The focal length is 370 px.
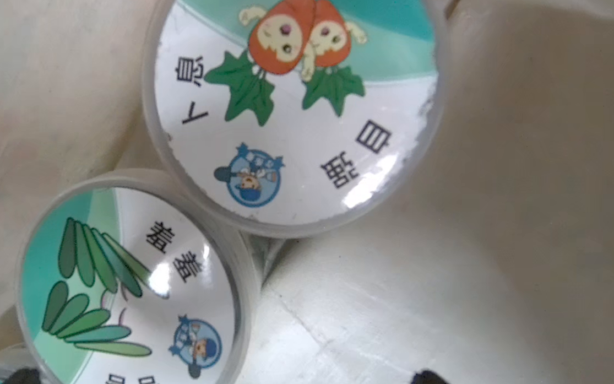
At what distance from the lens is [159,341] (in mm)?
116

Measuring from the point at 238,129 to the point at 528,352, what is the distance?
13.7 cm

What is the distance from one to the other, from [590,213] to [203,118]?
0.145 m

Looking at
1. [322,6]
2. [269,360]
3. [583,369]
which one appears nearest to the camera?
[322,6]

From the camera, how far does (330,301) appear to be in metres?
0.184

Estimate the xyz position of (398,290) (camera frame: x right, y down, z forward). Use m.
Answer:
(0.038, 0.040, 0.179)

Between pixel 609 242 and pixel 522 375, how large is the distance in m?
0.055

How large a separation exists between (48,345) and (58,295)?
0.058 feet

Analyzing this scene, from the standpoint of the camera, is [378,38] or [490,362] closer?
[378,38]

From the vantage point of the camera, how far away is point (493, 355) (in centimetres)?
16.8

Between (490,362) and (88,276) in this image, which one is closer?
(88,276)

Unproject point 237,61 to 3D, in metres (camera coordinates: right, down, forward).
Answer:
(-0.020, -0.034, 0.101)

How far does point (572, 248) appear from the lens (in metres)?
0.164

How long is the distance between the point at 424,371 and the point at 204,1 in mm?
106

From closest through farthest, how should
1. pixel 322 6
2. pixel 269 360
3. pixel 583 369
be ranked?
1. pixel 322 6
2. pixel 583 369
3. pixel 269 360

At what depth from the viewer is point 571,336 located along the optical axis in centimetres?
16.2

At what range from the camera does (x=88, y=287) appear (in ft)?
0.381

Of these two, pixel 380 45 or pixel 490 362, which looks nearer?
pixel 380 45

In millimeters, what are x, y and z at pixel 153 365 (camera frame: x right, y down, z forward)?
(-51, 54, 117)

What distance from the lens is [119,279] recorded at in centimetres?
11.5

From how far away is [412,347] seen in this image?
175 mm

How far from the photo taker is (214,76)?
103 millimetres

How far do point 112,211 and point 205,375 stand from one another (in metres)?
0.058
